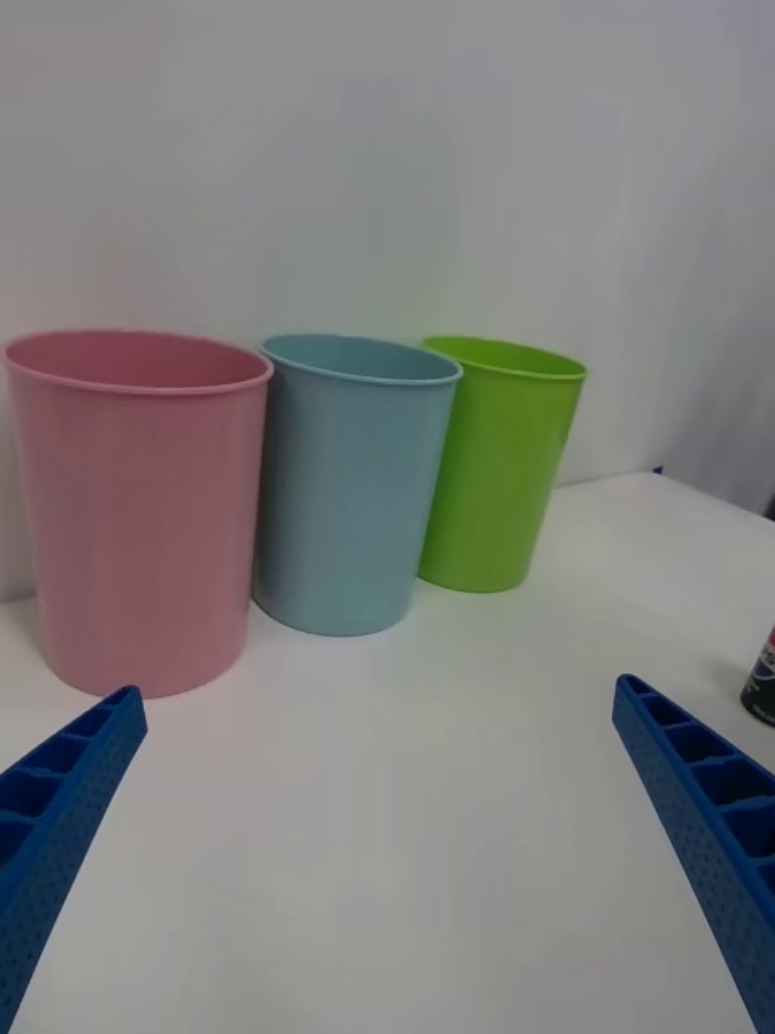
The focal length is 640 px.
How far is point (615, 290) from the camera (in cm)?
81.8
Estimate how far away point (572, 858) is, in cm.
36.9
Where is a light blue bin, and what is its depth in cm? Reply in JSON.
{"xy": [351, 454], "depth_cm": 46.6}
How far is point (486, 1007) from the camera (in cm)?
28.9
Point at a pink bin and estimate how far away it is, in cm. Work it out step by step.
Pixel: (141, 490)
Opposite edges: (27, 509), (253, 517)
Size in the image = sqrt((253 - 27)^2 + (517 - 509)^2) = 226 px
Actual size: about 14.0 cm
Depth = focal length * actual size / size in the image = 640 * 14.0 / 226 = 39.6 cm
